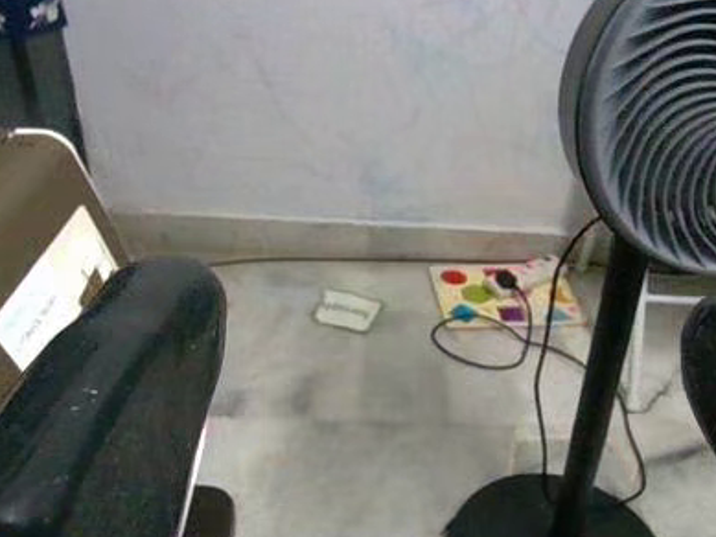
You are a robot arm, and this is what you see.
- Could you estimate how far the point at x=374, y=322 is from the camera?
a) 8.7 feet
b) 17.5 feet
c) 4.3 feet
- c) 4.3 feet
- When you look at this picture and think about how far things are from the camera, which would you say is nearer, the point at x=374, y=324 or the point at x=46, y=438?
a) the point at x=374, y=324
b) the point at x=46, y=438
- b) the point at x=46, y=438
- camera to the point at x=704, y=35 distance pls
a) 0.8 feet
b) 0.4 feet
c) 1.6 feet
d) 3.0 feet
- c) 1.6 feet
